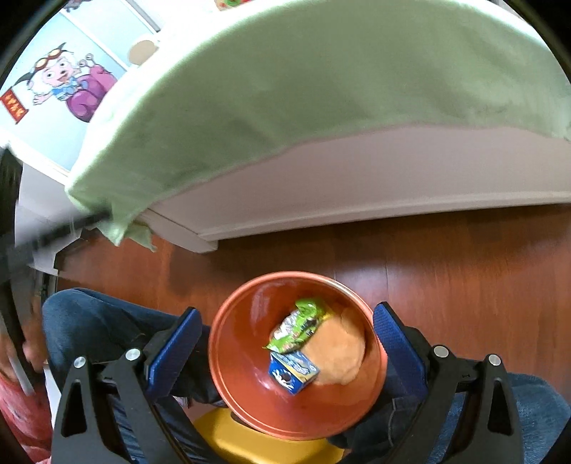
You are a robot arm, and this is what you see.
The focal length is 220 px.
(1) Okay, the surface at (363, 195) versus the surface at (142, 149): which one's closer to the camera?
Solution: the surface at (142, 149)
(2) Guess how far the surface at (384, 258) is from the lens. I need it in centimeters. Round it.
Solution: 49 centimetres
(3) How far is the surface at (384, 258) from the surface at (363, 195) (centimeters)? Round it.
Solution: 19 centimetres
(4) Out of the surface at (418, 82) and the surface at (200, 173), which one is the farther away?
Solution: the surface at (200, 173)
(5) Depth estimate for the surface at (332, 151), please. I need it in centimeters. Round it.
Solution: 27 centimetres
